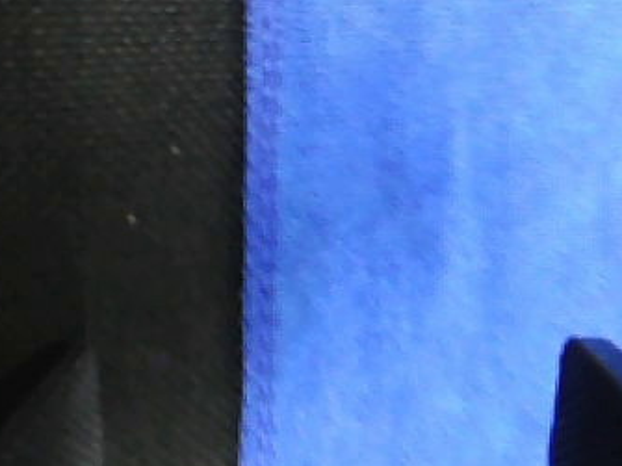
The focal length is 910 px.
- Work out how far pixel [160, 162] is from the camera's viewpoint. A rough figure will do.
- 13 centimetres
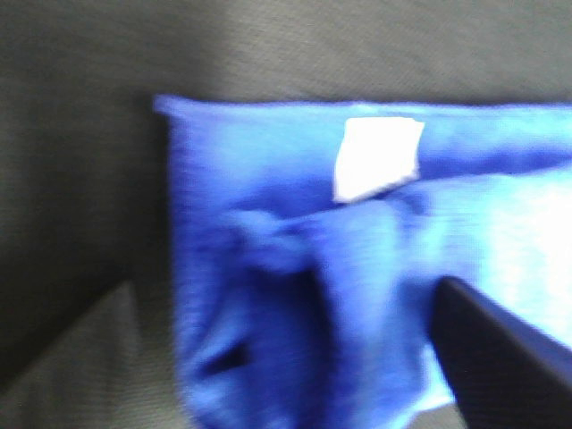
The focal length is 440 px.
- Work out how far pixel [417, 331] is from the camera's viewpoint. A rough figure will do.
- 11 centimetres
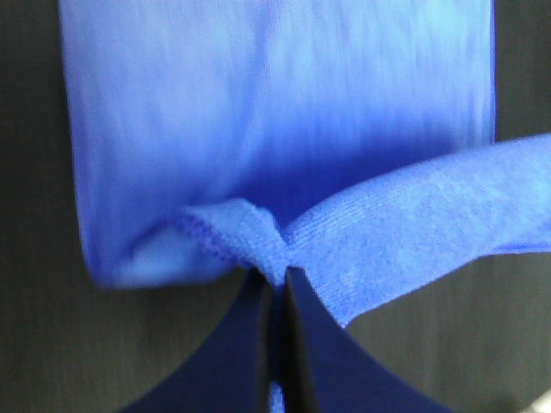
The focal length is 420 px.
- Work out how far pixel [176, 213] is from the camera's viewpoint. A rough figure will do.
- 19 centimetres
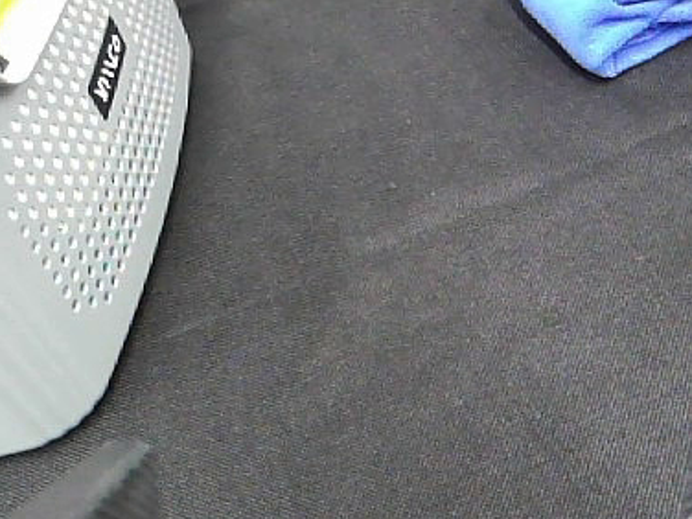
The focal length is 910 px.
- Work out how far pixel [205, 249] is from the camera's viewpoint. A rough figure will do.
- 52 centimetres
